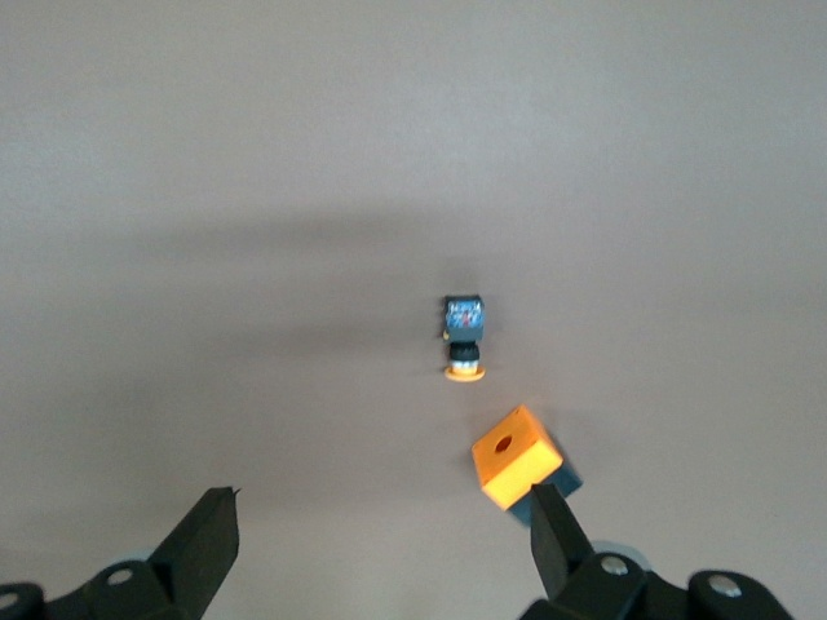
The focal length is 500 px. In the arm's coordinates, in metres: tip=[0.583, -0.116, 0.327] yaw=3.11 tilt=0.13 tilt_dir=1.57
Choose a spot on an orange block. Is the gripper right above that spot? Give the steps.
Orange block: pixel (514, 455)
Where the gripper would land: (400, 289)
Error right in the image ≈ 0.104 m
Error up in the image ≈ -0.143 m
Image right, in the arm's axes = (cos(yaw), sin(yaw)) = (cos(3.11), sin(3.11)) = (-1.000, 0.032)
Image up, in the arm's axes = (-sin(yaw), cos(yaw)) = (-0.032, -1.000)
Move = error right × image right + error up × image up = 0.104 × (-1.000, 0.032) + (-0.143) × (-0.032, -1.000) = (-0.099, 0.146) m
New position = tip + move = (0.583, -0.116) + (-0.099, 0.146) = (0.484, 0.030) m
Distance to move = √((-0.099)² + 0.146²) = 0.176 m
Lined up (within 0.02 m)? 0.176 ≥ 0.02, so no
